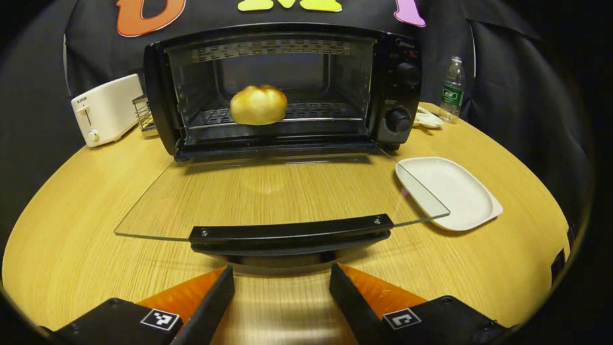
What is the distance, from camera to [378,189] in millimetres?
222

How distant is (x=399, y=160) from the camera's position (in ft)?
0.893

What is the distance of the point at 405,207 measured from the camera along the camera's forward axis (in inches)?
7.84

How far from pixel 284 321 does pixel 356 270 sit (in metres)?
0.063

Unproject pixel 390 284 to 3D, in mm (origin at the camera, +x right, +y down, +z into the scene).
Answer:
(52, 75, 103)

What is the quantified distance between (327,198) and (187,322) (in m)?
0.172

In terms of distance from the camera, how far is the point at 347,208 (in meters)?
0.198

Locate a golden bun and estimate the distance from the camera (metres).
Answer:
(258, 104), 0.208 metres

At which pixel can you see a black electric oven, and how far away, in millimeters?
(393, 97), 224 millimeters

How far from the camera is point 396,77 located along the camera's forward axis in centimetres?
20.7

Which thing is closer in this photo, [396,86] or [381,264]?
[381,264]

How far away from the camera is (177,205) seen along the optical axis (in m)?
0.189

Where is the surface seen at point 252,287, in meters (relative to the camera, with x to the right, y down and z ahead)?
(-0.037, 0.095, 0.129)

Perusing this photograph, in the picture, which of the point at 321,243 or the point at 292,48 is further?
the point at 292,48

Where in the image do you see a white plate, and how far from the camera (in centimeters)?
(449,193), 21.6 centimeters

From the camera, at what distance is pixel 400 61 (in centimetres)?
19.4

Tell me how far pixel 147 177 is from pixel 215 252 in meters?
0.198

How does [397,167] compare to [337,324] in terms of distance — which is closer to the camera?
[337,324]

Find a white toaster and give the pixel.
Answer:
[106,110]

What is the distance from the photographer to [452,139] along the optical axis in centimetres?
35.6

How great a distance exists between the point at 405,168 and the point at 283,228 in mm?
197

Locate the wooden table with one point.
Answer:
(82, 216)
